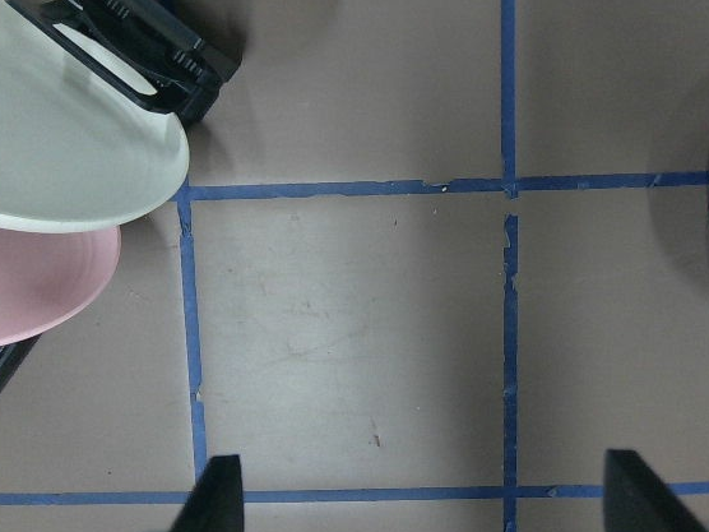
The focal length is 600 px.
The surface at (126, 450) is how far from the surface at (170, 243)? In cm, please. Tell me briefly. Measured point to point, the surface at (170, 243) and the surface at (126, 450) are 18 cm apart.
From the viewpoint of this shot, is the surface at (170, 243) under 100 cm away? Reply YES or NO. YES
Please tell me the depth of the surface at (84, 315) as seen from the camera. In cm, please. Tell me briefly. The range from the camera to the surface at (84, 315) is 47 cm.
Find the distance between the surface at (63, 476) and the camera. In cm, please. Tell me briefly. The surface at (63, 476) is at a depth of 50 cm.
